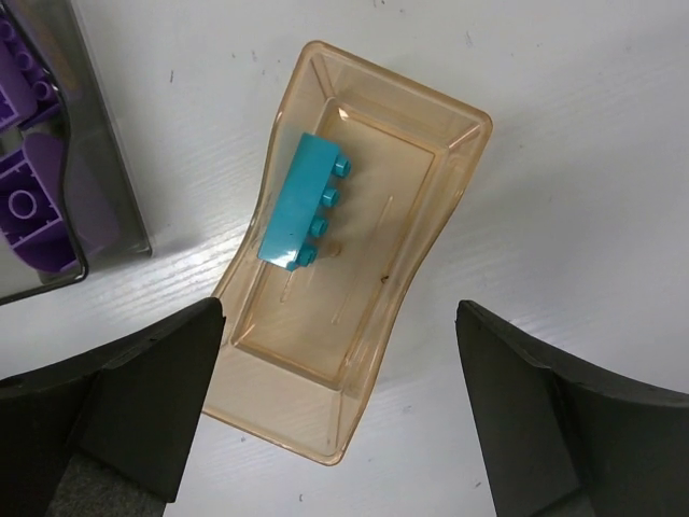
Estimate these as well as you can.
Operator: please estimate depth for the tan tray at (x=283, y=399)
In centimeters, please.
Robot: Approx. 22.9 cm.
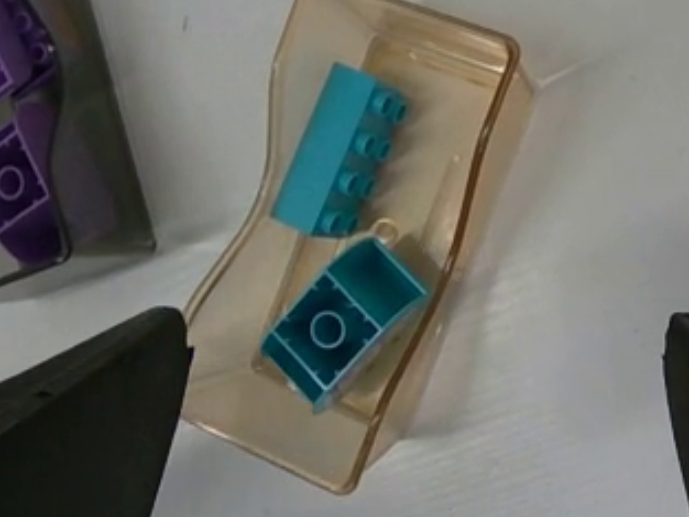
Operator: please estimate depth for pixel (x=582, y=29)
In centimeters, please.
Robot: Approx. 32.1 cm.
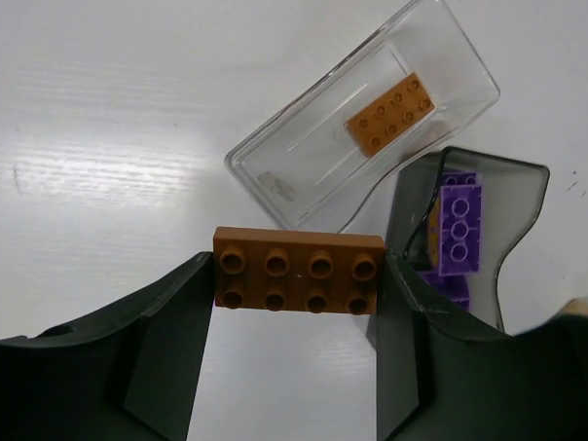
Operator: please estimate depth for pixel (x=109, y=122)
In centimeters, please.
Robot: Approx. 25.7 cm.
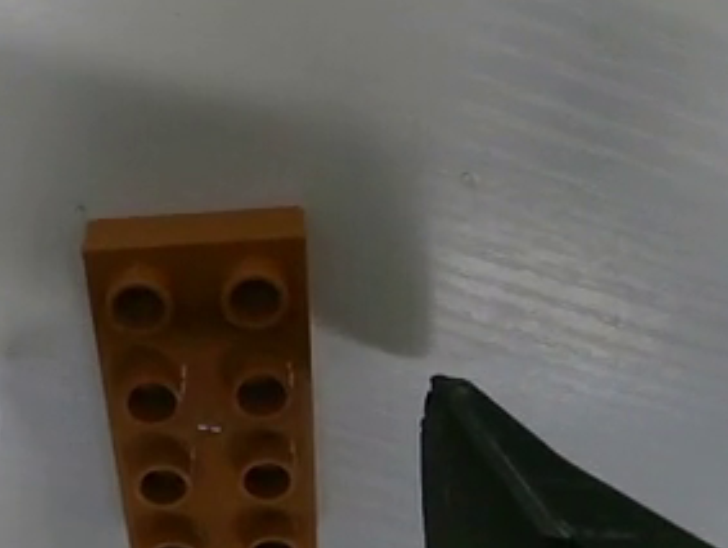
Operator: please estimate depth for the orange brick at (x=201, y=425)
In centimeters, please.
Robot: Approx. 15.3 cm.
